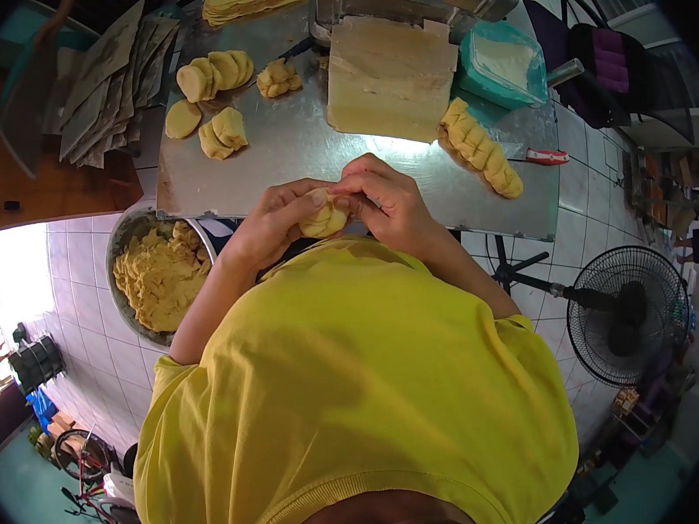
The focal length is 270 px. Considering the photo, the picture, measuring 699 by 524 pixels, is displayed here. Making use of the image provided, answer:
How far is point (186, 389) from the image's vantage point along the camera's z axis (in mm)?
170

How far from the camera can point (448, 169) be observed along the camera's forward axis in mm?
364

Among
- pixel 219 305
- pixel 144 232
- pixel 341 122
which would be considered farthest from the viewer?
pixel 144 232

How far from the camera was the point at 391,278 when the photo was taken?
0.771 feet

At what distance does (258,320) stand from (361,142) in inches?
11.03

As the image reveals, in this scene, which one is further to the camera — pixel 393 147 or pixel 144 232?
pixel 144 232

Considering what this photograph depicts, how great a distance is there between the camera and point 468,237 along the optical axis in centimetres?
100.6

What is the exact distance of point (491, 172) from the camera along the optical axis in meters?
0.347

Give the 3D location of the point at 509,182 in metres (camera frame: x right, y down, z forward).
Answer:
(0.246, -0.121, 0.346)

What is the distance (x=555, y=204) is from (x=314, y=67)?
1.316m

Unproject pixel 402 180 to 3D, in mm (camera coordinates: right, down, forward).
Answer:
(50, -75, 237)

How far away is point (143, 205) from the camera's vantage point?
52.4 cm

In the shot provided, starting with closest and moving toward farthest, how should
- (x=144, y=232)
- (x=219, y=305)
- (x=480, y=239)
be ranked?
(x=219, y=305)
(x=144, y=232)
(x=480, y=239)

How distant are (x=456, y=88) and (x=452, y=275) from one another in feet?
1.020

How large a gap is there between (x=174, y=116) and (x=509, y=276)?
1.237 meters

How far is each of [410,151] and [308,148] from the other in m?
0.145

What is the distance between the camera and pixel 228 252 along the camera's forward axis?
24.9cm

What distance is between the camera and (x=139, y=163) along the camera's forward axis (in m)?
0.846

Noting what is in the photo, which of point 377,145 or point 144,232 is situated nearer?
point 377,145

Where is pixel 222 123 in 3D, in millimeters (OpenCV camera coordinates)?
(-166, -185, 293)

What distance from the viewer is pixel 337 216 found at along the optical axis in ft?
0.878

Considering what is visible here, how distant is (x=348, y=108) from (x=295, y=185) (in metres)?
0.158

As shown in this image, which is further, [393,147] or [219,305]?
[393,147]
